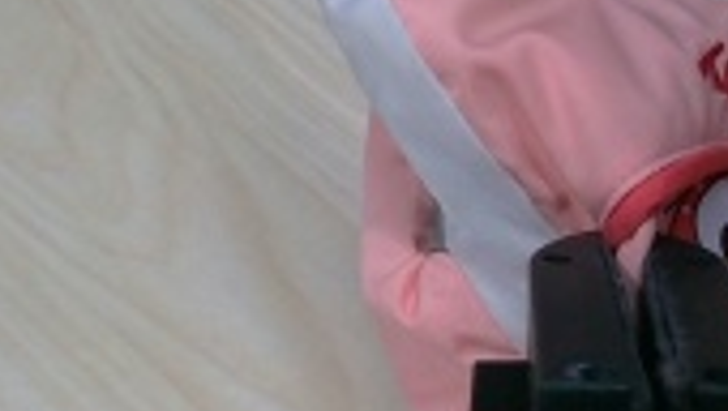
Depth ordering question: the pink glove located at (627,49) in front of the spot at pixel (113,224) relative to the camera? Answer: Yes.
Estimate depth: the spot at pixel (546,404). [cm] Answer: 7.3 centimetres.
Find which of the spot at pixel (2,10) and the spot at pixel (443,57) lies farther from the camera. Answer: The spot at pixel (2,10).
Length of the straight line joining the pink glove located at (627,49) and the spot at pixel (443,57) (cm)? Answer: 2.5 centimetres.
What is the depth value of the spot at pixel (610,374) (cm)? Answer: 7.4 centimetres.
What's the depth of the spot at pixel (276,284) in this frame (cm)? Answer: 20.1 centimetres.
